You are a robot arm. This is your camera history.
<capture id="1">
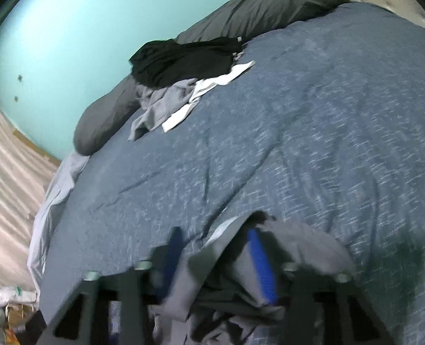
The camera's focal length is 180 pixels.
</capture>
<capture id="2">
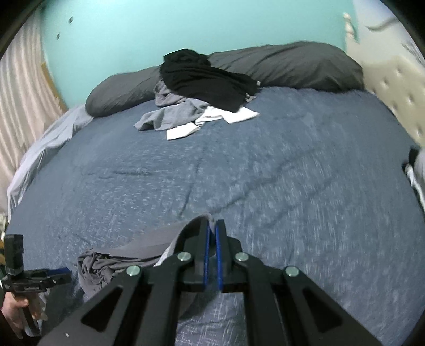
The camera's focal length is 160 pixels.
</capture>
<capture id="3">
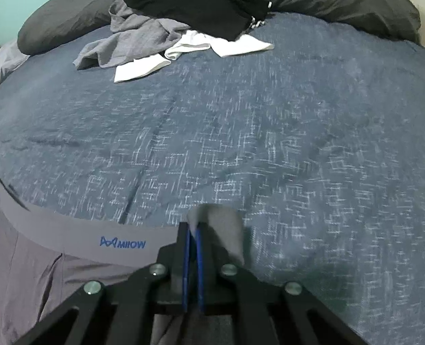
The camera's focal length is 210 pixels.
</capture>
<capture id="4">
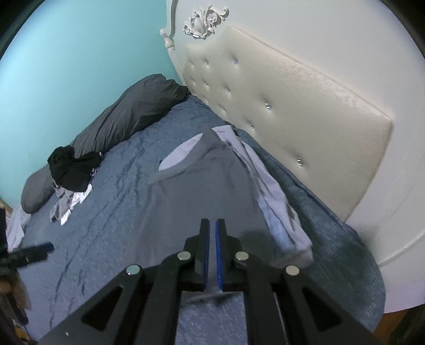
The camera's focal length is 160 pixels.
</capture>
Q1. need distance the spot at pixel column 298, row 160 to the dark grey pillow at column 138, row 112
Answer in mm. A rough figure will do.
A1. About 867mm apart.

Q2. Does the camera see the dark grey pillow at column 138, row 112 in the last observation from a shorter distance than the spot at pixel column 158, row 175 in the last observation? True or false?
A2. False

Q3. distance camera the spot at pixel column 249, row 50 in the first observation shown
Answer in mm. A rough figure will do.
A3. 520mm from the camera.

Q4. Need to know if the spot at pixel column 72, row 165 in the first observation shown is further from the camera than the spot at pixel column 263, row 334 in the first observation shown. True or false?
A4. True

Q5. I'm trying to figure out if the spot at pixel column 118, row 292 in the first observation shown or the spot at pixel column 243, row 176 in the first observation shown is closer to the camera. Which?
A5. The spot at pixel column 118, row 292 in the first observation shown is nearer.

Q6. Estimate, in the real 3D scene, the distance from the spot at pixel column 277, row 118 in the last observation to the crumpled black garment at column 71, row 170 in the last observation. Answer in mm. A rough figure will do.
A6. Best guess: 1089mm.

